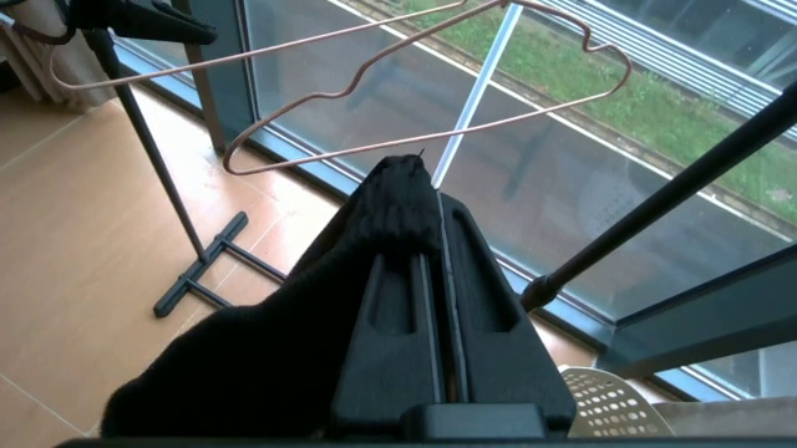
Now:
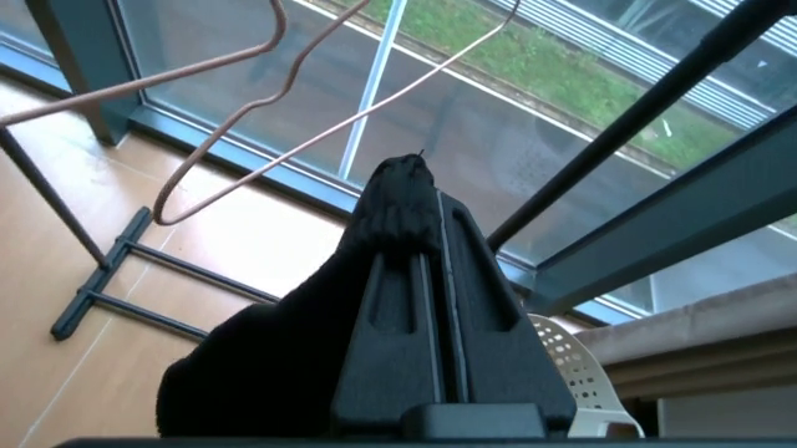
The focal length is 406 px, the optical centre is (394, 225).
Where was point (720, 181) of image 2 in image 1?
out of view
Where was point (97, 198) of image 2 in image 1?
[206, 199]
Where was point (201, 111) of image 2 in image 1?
[302, 132]
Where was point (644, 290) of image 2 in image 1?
[751, 371]
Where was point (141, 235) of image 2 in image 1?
[235, 237]
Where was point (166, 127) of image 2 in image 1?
[271, 144]
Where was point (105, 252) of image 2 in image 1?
[204, 246]
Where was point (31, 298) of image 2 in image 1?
[143, 278]
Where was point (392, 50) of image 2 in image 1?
[488, 86]
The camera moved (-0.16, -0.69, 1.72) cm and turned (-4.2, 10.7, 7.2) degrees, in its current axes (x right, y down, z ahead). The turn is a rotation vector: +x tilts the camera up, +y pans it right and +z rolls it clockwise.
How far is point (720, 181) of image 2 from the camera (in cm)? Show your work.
Same point in image 1: out of view, so can't triangulate
Depth ≈ 86.4 cm
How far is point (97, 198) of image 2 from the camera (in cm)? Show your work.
Same point in image 1: (206, 199)
Lens distortion: small
With the camera's turn undone = (206, 199) rotated by (4.2, -10.7, -7.2) degrees = (99, 196)
Parallax in x = 99 − 97 = 2 px, too small to triangulate
Depth ≈ 121.6 cm
